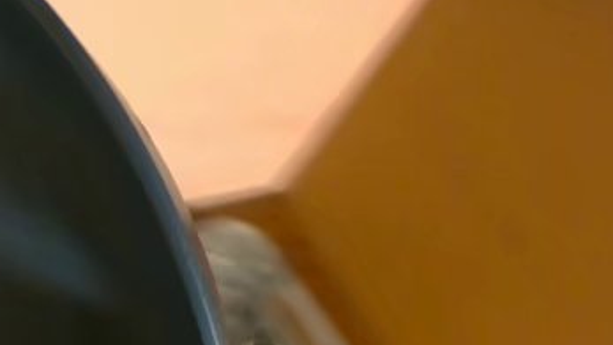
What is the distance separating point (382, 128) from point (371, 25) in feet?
0.328

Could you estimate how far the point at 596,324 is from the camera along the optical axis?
0.486 meters

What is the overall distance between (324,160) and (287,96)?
93mm

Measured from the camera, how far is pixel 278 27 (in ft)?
1.593

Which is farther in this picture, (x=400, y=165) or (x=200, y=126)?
(x=400, y=165)

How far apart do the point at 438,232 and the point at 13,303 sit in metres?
0.481

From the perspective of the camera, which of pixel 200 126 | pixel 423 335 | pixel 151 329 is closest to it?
pixel 151 329

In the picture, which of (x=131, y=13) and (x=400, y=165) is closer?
(x=131, y=13)

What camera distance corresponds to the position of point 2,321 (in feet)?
0.392

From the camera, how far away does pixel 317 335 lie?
473 millimetres

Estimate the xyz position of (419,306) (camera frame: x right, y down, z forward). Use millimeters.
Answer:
(107, 131, 577)

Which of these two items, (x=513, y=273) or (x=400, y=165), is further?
(x=400, y=165)

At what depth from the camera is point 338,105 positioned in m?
0.622

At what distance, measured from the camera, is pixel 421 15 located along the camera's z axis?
55.8 cm

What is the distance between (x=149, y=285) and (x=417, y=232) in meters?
0.488

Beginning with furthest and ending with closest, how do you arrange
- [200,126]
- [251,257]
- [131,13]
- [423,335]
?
[423,335] → [200,126] → [251,257] → [131,13]

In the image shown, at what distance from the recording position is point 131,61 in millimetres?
407

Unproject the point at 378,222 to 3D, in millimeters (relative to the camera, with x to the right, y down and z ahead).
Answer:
(71, 51, 600)

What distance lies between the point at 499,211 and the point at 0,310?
46.8 centimetres

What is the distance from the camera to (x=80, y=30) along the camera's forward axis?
0.358 metres

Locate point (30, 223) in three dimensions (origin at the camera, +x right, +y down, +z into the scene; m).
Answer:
(-0.060, 0.011, 0.118)

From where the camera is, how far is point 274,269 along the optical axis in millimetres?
487

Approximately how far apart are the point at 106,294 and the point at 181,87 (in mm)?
371
